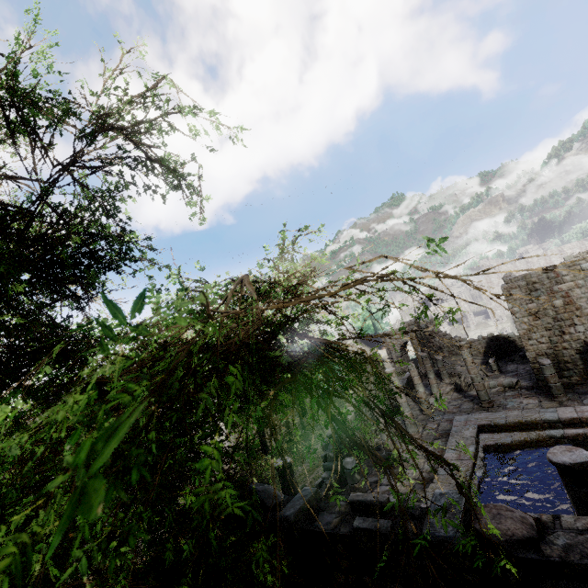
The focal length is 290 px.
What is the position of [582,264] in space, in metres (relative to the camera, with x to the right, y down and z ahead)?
(16.49, -1.70, 16.78)

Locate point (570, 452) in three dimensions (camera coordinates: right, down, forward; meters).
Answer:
(4.80, 2.76, 5.11)

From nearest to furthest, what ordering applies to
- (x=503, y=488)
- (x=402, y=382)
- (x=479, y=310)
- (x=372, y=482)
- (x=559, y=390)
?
(x=503, y=488) < (x=372, y=482) < (x=559, y=390) < (x=402, y=382) < (x=479, y=310)

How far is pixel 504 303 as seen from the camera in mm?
59938

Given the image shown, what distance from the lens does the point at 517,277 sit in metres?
18.5

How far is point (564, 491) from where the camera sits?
391 inches

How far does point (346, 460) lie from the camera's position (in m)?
11.8

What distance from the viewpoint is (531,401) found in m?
16.6

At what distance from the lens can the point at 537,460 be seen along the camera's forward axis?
11.9 meters

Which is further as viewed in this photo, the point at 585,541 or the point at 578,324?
the point at 578,324

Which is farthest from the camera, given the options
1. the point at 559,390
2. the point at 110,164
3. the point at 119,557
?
the point at 559,390

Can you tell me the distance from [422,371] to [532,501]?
2026 centimetres

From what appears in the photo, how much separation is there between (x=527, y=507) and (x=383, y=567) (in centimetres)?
950

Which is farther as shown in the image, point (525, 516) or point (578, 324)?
point (578, 324)

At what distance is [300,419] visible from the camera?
31156 mm

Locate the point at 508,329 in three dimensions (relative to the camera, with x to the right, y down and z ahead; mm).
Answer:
(39700, 6546, 54406)

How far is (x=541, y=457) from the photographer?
39.6 feet

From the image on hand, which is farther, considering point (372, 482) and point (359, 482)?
point (372, 482)

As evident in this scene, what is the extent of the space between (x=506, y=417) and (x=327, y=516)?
1454 cm

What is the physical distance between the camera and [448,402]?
20.4 m

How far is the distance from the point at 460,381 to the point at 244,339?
2601cm

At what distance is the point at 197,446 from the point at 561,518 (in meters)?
5.81

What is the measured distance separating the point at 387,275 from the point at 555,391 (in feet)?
66.1
